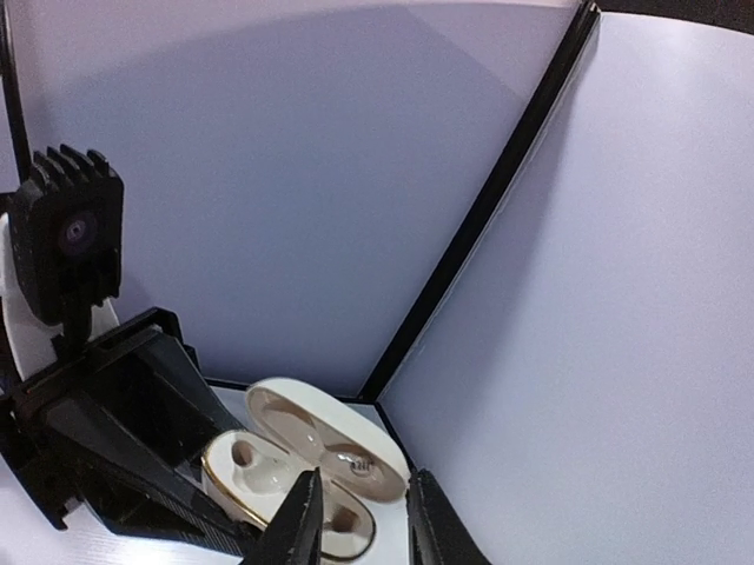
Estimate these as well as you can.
For a straight-on approach to the charging case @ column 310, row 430, shift the end effector 1.6 cm left and 0.5 cm up.
In the gripper's forward direction, the gap from the tips to the charging case measures 1.5 cm.
